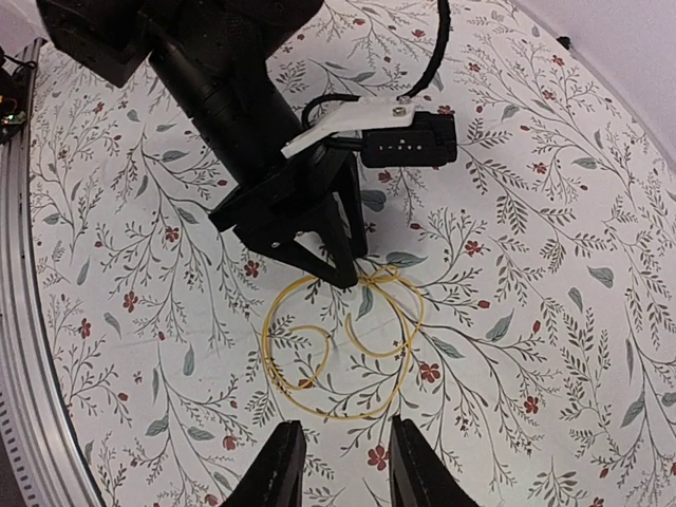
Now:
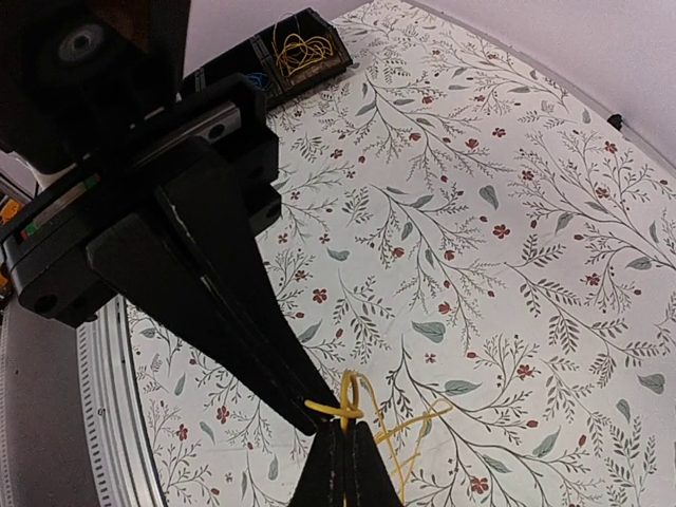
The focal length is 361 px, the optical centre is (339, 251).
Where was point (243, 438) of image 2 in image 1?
[153, 327]
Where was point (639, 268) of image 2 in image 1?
[585, 167]
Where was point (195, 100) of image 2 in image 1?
moved
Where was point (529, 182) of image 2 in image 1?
[476, 73]
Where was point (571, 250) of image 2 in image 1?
[518, 138]
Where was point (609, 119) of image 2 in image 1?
[558, 39]
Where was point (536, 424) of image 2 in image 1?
[487, 304]
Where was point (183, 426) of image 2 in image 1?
[85, 320]
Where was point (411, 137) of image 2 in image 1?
[355, 22]
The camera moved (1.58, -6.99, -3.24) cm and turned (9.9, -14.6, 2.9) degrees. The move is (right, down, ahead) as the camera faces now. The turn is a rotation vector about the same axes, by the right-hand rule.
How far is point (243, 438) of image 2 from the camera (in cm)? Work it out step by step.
In image 1: (153, 327)
Lens distortion: too large to triangulate
Estimated depth ~ 32.7 cm
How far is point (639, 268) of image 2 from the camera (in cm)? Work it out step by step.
In image 1: (585, 167)
Lens distortion: too large to triangulate
Estimated depth ~ 27.2 cm
